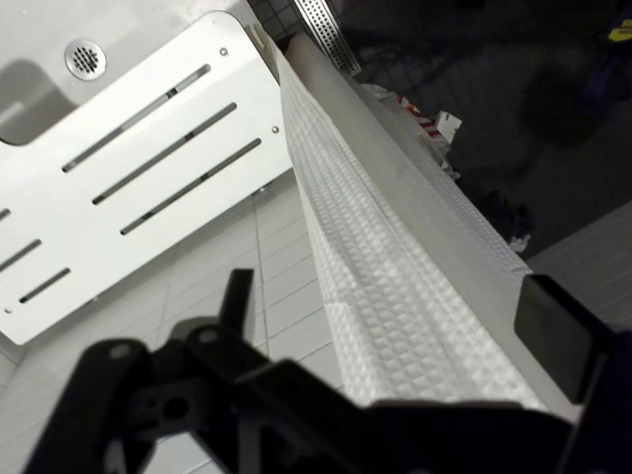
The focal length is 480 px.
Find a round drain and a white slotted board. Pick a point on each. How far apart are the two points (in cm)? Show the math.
Round drain: at (85, 61), depth ≈ 139.5 cm
White slotted board: at (24, 185), depth ≈ 103.8 cm
Offset across the image ≈ 39.7 cm
Depth offset = 139.5 − 103.8 = 35.7 cm
Straight-line distance = √(offset across the image² + depth offset²) = √(39.7² + 35.7²) = 53.4 cm
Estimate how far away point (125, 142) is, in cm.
101.8
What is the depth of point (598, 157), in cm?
175.7
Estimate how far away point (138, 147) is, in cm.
102.4
